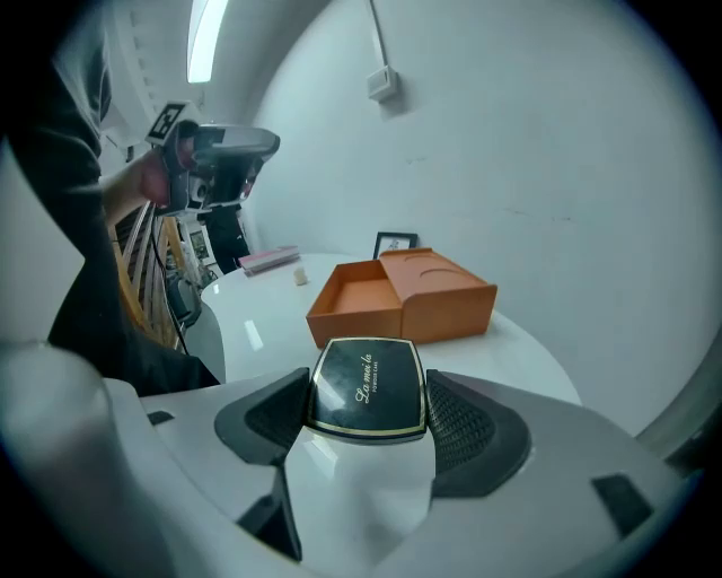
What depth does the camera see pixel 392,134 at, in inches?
16.0
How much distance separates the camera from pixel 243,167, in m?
0.170
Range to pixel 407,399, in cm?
7.8
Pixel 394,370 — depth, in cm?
9.0
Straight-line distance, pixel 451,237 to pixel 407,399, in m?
0.437
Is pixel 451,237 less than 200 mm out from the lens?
No
